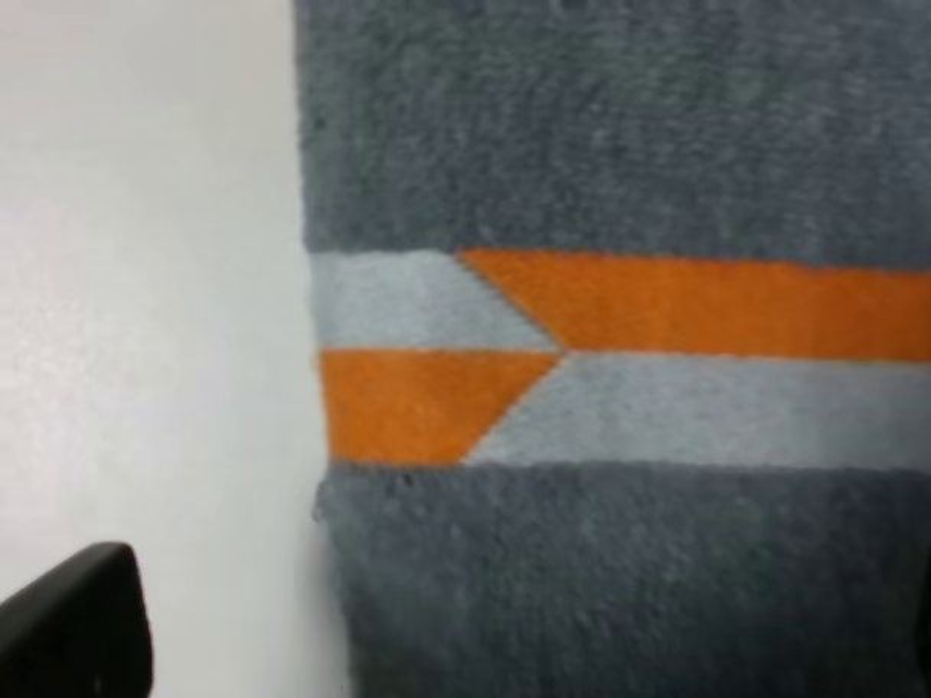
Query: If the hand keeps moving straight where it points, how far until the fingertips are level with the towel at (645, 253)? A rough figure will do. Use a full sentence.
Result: Along the tool axis, the towel sits beyond the tool tip by 0.04 m.
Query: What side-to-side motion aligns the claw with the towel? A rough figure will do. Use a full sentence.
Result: Measured left/right from the fingertips, the towel sits 0.02 m to the right.
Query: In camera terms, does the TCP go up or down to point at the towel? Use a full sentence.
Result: In my own camera frame, to point at the towel I have to go up.
